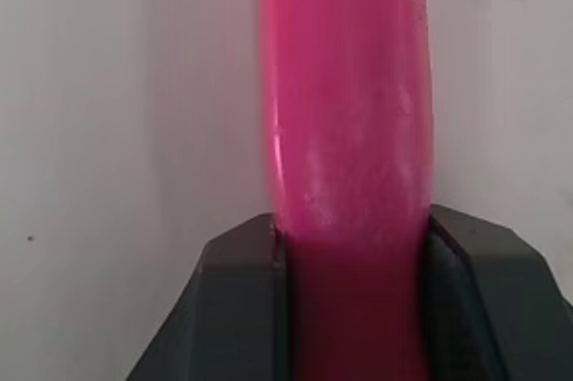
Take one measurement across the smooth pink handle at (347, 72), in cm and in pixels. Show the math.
Physical size ≈ 1.9 cm
Opposite edges: (263, 78), (428, 68)
Apparent size = √((428 − 263)² + (78 − 68)²) = 165 px
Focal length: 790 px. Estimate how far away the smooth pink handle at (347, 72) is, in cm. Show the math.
Distance = focal length × physical size ÷ apparent size = 790 × 1.9 ÷ 165 = 9.1 cm
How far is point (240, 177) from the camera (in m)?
0.108
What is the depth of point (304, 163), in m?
0.089
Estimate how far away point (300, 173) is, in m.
0.089
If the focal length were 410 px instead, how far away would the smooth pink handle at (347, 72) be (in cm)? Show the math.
Distance = focal length × physical size ÷ apparent size = 410 × 1.9 ÷ 165 = 4.7 cm
